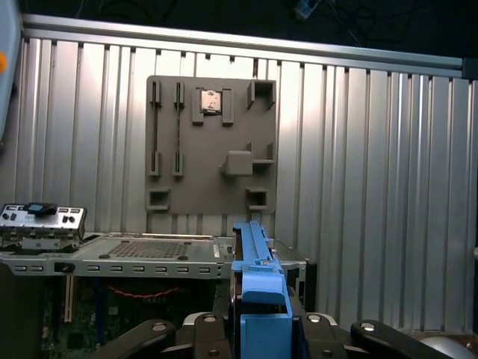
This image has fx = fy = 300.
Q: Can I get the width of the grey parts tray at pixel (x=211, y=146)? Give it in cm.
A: 20.0cm
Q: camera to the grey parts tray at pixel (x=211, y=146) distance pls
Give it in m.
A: Roughly 0.470m from the viewpoint.
